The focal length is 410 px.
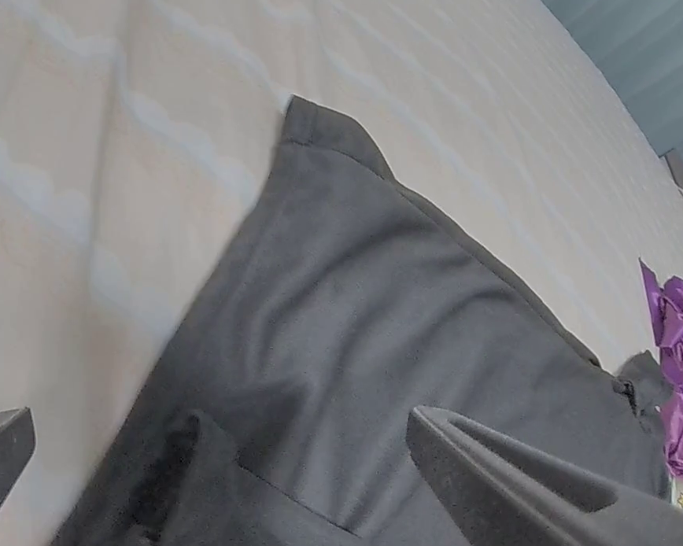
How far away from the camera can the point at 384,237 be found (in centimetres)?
22.1

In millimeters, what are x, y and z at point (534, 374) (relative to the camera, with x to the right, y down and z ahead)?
(139, 73, 292)

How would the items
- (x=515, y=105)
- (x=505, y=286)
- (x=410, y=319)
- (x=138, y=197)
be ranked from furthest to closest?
(x=515, y=105) > (x=505, y=286) > (x=410, y=319) > (x=138, y=197)

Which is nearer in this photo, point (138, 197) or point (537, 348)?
point (138, 197)

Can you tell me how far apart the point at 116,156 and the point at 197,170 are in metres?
0.038

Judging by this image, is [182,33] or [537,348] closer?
[182,33]

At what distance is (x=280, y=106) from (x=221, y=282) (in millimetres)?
117

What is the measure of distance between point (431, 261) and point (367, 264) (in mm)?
52

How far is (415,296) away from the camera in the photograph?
224 mm

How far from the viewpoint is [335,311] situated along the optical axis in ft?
0.626

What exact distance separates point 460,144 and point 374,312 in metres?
0.197

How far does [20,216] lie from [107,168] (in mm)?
43

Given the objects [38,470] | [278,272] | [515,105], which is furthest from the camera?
[515,105]

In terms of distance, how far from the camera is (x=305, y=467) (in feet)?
0.530

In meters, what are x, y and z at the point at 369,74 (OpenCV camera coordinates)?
(0.026, -0.145, 0.290)

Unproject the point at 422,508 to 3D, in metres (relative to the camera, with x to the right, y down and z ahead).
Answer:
(0.044, 0.113, 0.193)

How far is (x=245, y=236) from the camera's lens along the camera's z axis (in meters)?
0.178

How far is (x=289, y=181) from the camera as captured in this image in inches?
7.92

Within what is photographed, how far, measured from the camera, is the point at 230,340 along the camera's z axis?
0.154 metres

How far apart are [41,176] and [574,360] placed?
1.255 feet

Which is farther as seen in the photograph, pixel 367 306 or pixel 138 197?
pixel 367 306

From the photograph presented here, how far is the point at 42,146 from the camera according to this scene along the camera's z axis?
0.131 meters

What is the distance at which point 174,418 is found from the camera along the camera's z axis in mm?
131
